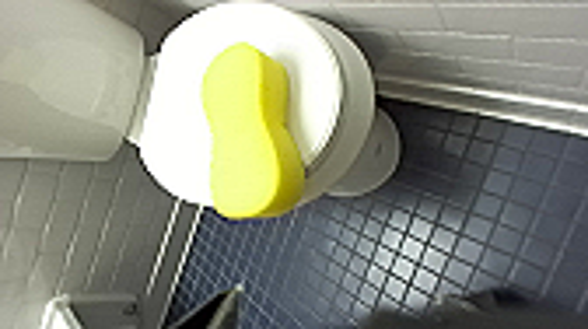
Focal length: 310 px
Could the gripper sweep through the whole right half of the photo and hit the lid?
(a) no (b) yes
a

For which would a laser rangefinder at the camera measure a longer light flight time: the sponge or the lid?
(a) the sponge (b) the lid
b

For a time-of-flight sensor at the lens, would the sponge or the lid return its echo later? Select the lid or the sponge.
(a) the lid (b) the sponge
a

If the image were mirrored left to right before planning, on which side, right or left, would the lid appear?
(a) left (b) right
b

